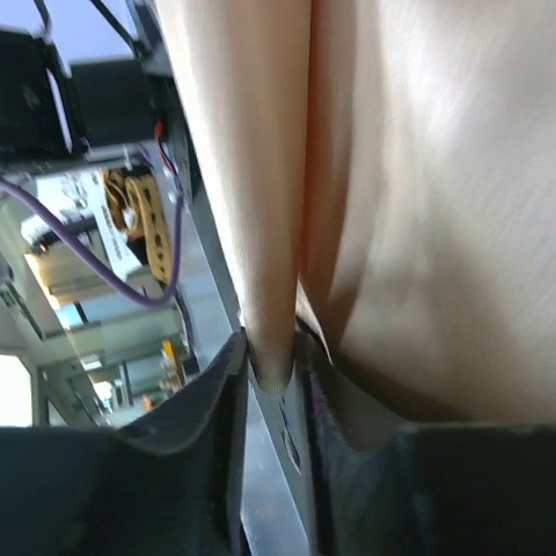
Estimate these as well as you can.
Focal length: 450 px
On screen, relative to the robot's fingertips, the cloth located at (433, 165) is higher.
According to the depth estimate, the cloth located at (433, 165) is 7.5 cm from the camera.
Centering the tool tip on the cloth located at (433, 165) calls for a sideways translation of 2.8 cm right.
